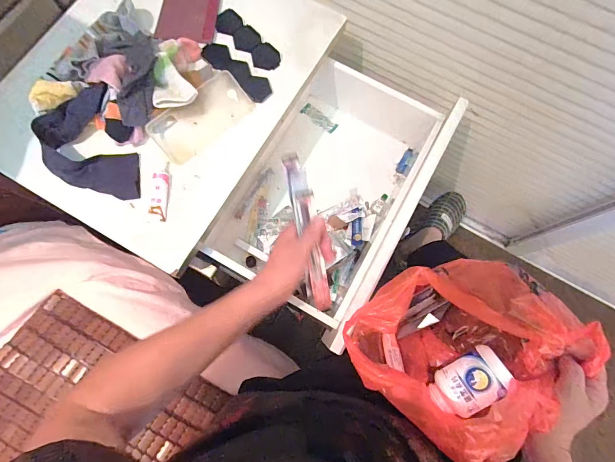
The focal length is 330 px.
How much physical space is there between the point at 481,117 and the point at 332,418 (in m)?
0.692

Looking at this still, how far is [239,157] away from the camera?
551mm

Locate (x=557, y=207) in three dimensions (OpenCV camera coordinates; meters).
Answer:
(0.660, -0.061, 0.877)

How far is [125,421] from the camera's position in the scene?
0.331 metres

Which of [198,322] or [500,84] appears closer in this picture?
[198,322]

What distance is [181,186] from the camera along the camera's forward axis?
0.531 m

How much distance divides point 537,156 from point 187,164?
0.764 m

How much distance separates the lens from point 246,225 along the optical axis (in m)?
0.701

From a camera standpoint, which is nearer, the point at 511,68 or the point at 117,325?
the point at 117,325

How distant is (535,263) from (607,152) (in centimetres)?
55.2

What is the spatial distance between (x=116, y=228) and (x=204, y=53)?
340 mm

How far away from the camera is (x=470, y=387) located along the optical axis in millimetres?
376

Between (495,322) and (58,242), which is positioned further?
(58,242)

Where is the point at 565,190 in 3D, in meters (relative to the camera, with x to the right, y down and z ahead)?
(0.631, -0.100, 0.814)

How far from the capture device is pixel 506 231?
107.8cm

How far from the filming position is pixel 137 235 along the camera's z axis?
0.505 metres

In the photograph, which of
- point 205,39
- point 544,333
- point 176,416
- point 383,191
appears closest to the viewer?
point 544,333

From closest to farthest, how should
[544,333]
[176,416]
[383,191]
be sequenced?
[544,333] < [176,416] < [383,191]

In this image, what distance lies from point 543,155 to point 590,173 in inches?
3.80

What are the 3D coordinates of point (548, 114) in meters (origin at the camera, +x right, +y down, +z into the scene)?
(0.478, -0.231, 0.658)

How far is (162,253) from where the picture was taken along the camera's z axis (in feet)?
1.647

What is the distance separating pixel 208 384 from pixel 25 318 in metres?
0.311

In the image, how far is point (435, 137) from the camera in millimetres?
611
